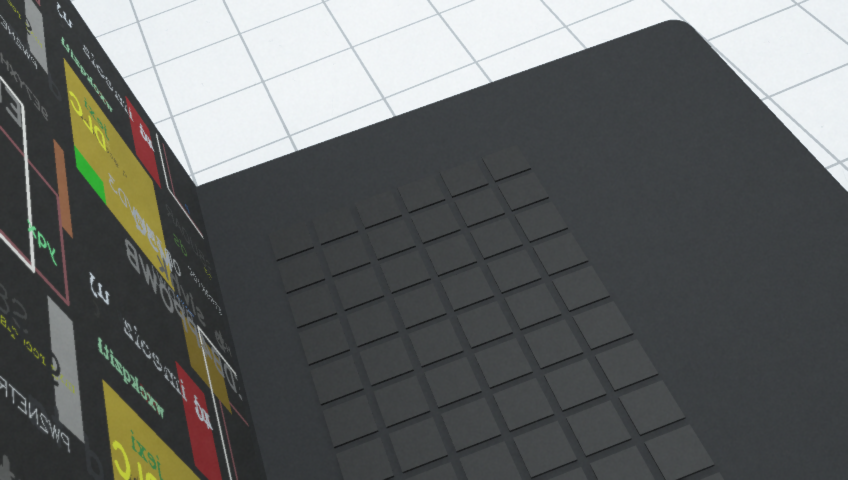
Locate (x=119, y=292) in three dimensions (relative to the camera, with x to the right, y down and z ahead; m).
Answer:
(-0.083, 0.014, 0.283)

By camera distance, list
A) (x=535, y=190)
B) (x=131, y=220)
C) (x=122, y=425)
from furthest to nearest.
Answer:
(x=535, y=190) > (x=131, y=220) > (x=122, y=425)

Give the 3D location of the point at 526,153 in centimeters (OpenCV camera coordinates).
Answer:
(4.3, -3.6, 43.5)

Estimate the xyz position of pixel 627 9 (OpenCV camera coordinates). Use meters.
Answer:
(0.100, -0.114, 0.510)

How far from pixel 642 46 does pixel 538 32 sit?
0.200 feet

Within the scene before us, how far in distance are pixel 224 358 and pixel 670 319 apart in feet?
0.518

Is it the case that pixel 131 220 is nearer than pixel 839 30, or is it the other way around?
pixel 131 220

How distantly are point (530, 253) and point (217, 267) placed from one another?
128 millimetres

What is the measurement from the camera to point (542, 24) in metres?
0.514

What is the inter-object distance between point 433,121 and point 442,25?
0.293 feet

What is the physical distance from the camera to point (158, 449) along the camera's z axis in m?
0.256

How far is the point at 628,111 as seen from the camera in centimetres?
44.2

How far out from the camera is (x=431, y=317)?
1.256 ft

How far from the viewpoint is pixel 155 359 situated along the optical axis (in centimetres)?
28.7

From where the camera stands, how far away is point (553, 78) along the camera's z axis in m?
0.465

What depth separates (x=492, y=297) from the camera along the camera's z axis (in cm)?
38.5

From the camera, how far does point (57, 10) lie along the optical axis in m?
0.358

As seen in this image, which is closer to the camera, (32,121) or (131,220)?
(32,121)

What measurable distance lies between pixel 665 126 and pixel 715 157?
28 millimetres

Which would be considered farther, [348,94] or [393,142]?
[348,94]

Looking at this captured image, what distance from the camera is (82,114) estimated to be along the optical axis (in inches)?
12.92

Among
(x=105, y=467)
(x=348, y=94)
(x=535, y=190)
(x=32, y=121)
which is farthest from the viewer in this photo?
(x=348, y=94)

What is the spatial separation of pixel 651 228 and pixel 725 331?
0.055m
